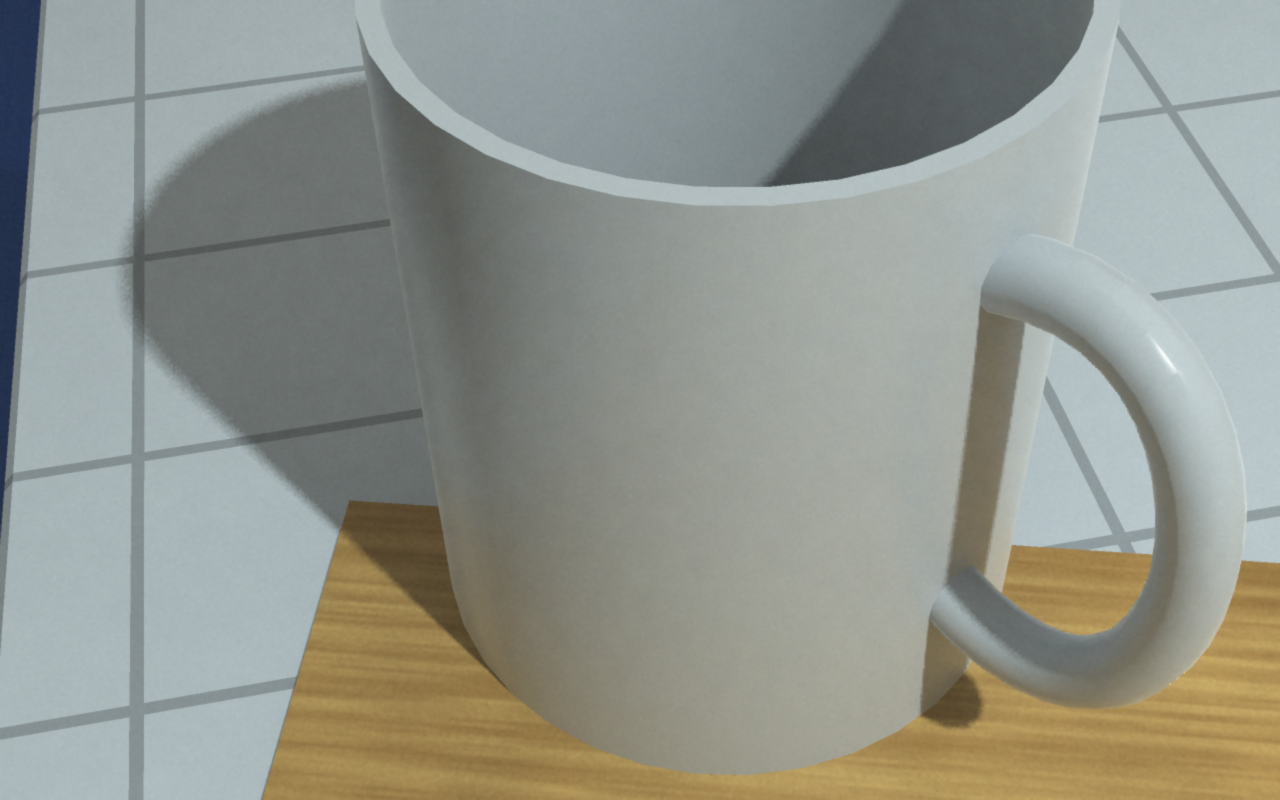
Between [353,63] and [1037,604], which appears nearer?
[1037,604]

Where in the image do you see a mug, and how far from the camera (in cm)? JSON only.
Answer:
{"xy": [773, 363], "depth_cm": 19.6}

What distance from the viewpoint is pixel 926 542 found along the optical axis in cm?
23.0

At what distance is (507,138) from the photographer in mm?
265

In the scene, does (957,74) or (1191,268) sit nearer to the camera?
(957,74)

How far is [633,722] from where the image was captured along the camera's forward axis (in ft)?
0.829

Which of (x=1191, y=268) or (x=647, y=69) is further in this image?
(x=1191, y=268)

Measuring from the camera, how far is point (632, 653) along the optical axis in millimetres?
240

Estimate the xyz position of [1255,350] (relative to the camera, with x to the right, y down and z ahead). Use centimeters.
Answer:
(11.2, -0.9, 31.8)

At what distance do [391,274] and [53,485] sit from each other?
75 mm

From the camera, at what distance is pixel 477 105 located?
25.5 centimetres

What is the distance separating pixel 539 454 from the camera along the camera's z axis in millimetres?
218

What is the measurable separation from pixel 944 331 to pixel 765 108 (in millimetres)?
88

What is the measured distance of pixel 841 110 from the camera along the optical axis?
0.900ft

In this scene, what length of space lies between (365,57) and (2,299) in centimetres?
135.6

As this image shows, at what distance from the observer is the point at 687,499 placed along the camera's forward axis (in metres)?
0.214

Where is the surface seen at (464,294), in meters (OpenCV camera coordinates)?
(-0.021, -0.013, 0.207)

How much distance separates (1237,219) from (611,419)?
0.186 m
